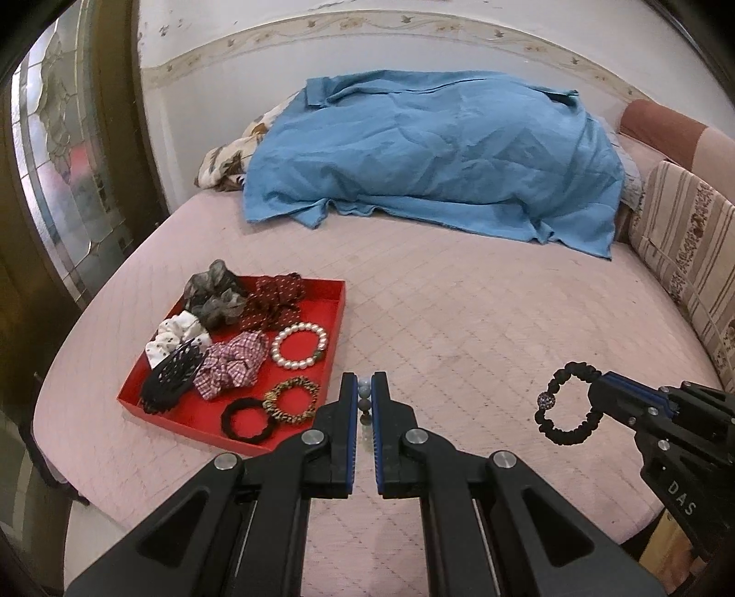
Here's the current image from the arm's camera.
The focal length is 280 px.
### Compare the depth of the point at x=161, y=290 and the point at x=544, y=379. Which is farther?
The point at x=161, y=290

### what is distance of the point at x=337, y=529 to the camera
18.5 centimeters

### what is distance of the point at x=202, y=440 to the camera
22.2 centimeters

